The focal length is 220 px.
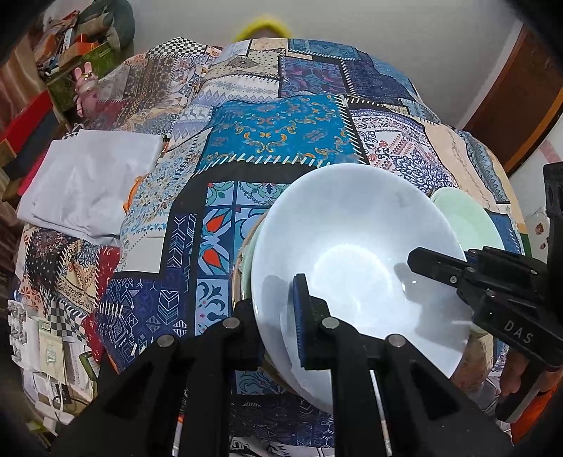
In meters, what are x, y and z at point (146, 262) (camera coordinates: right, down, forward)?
(-0.123, 0.032, 0.168)

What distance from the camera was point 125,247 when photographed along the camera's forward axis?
18.2 cm

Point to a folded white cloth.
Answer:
(92,179)

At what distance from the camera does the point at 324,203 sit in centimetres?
13.3

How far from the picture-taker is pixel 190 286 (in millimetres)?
160

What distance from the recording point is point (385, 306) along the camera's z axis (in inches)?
5.40

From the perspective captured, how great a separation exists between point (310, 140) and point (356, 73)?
50.4 centimetres

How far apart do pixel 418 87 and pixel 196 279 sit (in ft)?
7.00

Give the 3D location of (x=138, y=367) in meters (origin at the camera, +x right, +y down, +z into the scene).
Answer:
(-0.048, 0.047, 0.049)

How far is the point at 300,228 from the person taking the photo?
126 mm

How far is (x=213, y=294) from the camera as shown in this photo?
0.517 ft

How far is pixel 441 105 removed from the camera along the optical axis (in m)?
1.44

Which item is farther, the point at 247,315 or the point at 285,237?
the point at 285,237

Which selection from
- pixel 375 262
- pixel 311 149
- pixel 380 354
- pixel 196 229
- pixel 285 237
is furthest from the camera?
pixel 311 149

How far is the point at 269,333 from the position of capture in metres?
0.08

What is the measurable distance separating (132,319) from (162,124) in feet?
1.62

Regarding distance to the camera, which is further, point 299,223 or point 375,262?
point 375,262

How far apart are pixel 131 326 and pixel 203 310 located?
0.07 metres
